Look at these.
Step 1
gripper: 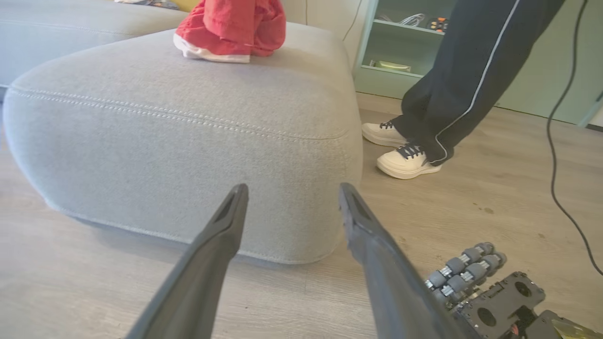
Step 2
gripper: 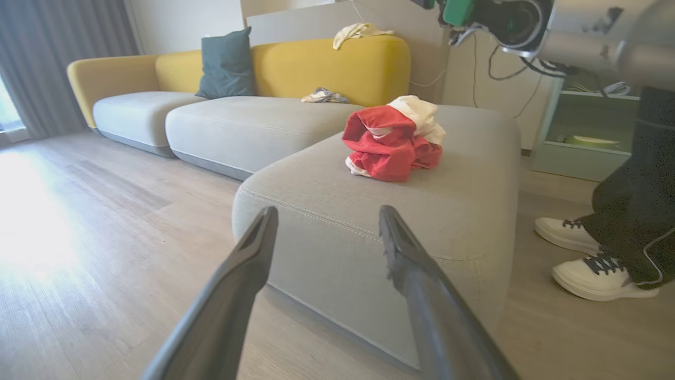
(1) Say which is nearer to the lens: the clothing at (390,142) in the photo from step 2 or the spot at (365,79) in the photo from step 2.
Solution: the clothing at (390,142) in the photo from step 2
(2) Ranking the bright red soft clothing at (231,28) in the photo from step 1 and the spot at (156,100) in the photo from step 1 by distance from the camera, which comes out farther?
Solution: the bright red soft clothing at (231,28) in the photo from step 1
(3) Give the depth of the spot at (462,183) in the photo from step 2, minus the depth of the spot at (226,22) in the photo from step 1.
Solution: 6.5 inches
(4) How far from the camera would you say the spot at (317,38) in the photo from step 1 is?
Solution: 28.6 inches
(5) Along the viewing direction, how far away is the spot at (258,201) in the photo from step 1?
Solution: 12.2 inches
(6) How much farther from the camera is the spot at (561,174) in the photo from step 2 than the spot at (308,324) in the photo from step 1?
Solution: 36.1 inches
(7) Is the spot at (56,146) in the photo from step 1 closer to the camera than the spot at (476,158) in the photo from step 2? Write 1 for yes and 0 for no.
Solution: 1
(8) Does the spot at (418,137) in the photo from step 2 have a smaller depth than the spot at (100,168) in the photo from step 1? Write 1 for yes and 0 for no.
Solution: 0
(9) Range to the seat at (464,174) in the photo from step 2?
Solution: 20.7 inches
